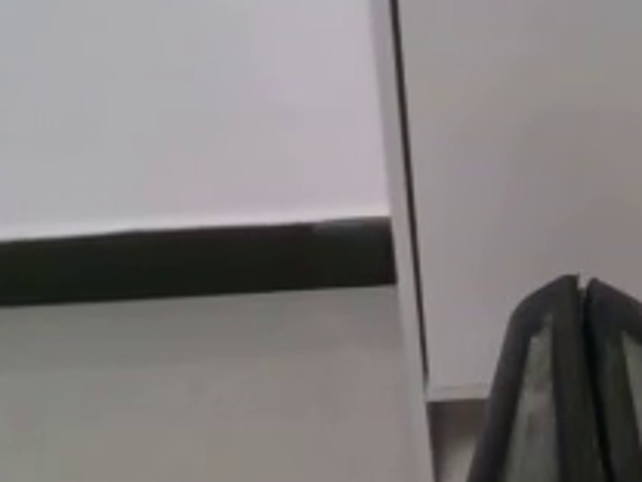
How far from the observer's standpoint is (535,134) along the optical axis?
442 millimetres

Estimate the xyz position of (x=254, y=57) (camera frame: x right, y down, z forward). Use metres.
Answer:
(-0.040, -0.119, 0.701)

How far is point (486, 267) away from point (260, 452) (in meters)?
0.274

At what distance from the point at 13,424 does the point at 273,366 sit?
18.3 cm

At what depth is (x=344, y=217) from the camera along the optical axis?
2.529 feet

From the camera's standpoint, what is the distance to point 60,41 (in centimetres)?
70.5

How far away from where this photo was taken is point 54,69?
715mm

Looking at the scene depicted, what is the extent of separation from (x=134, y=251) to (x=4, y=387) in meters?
0.134

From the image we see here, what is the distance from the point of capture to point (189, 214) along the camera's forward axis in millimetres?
777

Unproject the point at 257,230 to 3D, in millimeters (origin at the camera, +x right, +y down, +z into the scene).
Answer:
(-44, -6, 776)

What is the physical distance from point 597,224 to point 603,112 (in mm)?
61

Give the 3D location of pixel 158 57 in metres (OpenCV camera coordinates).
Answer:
(-0.102, -0.118, 0.705)

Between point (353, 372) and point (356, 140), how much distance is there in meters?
0.166

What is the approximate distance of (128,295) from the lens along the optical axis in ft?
2.674

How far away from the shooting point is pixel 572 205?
18.34 inches

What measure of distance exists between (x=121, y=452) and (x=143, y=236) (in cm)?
16.4

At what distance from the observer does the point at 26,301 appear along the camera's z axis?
82.2cm

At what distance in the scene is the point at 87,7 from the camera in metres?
0.688
